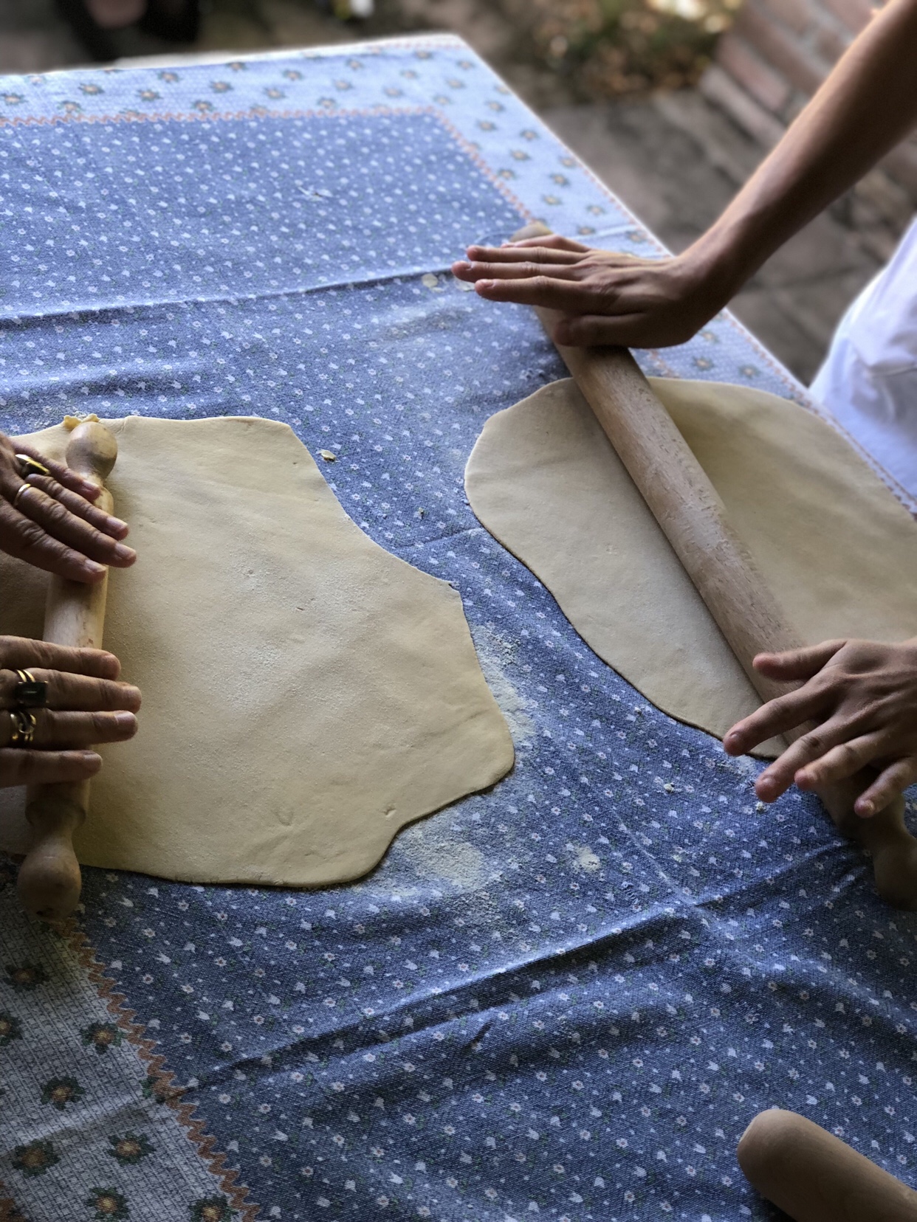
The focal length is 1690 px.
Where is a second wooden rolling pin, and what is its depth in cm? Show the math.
Location: (69, 629)
Endpoints: (46, 919), (94, 420)
Size in the image = sqrt((94 - 46)^2 + (919 - 420)^2) = 501 px
Physical size ≈ 36.0 cm
Distance = focal length * physical size / size in the image = 1690 * 36.0 / 501 = 121.4 cm
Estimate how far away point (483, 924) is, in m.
1.28
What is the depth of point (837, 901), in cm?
136.8
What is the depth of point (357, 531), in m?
1.48
